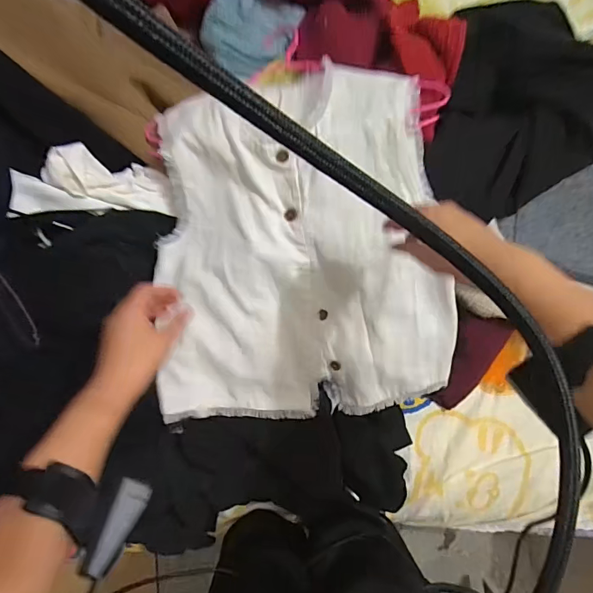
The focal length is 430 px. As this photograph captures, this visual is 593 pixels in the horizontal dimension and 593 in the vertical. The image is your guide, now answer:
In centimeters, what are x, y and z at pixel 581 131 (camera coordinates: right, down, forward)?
(38.1, -22.0, 57.9)

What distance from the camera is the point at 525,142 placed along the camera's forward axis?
598 millimetres

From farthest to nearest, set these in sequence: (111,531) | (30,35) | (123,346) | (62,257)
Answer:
(62,257), (30,35), (123,346), (111,531)

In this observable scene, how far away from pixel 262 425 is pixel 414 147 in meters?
0.484

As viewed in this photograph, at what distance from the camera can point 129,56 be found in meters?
0.655

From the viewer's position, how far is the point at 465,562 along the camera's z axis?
1.217 metres

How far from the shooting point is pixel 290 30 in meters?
0.698

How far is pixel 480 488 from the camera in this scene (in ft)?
2.503

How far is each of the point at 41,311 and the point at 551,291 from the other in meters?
0.730

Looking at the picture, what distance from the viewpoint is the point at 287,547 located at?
69.0 cm

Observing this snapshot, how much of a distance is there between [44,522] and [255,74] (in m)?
0.659

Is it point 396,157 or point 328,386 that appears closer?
point 396,157

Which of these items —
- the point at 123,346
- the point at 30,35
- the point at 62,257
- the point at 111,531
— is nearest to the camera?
the point at 111,531

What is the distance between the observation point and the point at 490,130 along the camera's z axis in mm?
625

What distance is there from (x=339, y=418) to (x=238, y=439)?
0.559 feet

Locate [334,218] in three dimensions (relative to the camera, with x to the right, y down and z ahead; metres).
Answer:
(0.054, -0.110, 0.610)

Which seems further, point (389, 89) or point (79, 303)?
point (79, 303)

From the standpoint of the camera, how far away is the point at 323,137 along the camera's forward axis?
1.913 ft

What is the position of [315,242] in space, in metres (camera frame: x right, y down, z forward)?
(0.028, -0.077, 0.620)

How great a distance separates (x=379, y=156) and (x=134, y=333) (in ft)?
1.278

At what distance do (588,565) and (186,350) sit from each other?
1351 millimetres

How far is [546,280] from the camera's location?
325 millimetres

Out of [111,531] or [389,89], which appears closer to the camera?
[111,531]
